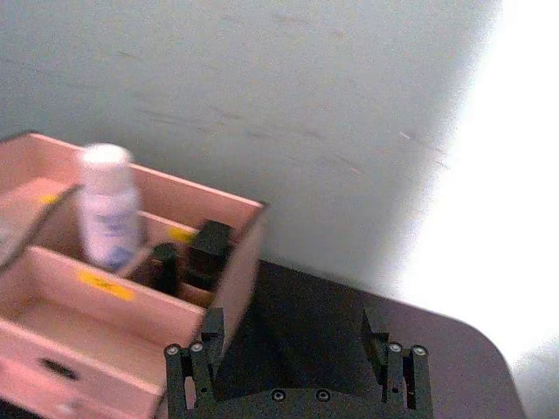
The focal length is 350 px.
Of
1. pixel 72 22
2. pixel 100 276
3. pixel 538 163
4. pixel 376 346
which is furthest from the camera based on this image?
pixel 72 22

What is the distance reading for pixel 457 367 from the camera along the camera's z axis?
37.6cm

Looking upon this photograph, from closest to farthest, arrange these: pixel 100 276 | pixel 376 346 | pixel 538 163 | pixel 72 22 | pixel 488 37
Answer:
1. pixel 376 346
2. pixel 100 276
3. pixel 488 37
4. pixel 538 163
5. pixel 72 22

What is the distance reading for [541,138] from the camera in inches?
12.72

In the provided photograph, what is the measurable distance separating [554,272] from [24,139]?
23.81 inches

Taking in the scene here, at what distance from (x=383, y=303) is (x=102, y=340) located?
0.32 m

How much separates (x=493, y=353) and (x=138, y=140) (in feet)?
1.64

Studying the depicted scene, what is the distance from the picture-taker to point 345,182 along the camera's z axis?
39.5 centimetres

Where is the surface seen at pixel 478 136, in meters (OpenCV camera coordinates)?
(0.197, -0.072, 0.336)

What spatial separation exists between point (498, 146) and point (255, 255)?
0.26 m

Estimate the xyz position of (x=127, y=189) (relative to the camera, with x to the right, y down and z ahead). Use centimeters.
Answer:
(-11.5, -1.5, 26.4)

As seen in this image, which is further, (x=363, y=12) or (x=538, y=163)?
(x=538, y=163)

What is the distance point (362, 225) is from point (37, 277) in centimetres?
33.7

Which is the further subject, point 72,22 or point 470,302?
point 470,302

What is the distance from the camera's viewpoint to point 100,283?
0.889 feet

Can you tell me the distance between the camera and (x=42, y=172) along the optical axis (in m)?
0.39

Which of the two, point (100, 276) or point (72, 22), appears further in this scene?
point (72, 22)

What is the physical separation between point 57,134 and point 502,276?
0.60m

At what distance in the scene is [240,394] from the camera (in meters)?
0.31

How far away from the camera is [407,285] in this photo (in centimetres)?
44.8

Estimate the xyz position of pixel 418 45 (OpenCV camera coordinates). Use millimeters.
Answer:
(127, -148, 308)

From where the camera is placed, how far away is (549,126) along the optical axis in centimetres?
31.6

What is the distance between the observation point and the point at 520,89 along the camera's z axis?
1.007 feet
